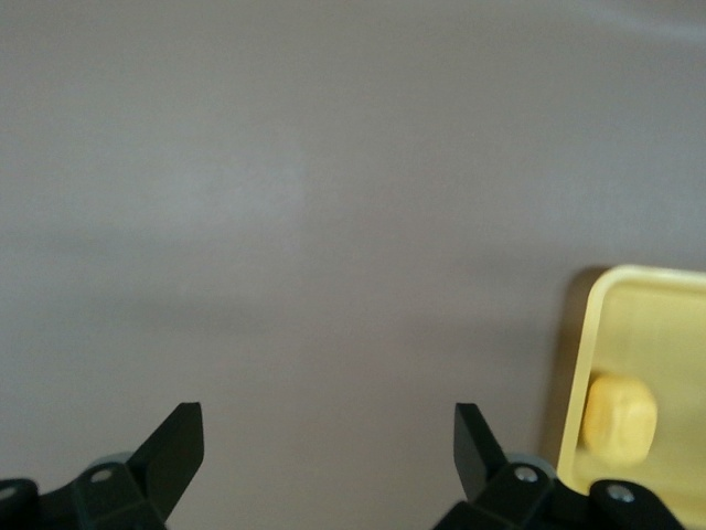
So how far away from us is pixel (413,353) in this picture? Roughly is fine. Write numbers in words.
Answer: Four hundred eighty-one millimetres.
What is the distance between pixel (587,107) and the potato near (620,414), measured point to point? Roughly is fine. Write numbers in words.
Answer: Three hundred thirteen millimetres.
With pixel (587,107) as zero, what's the depth of pixel (198,396)? Roughly is fine. Write numbers in words.
Answer: Ninety-four millimetres.
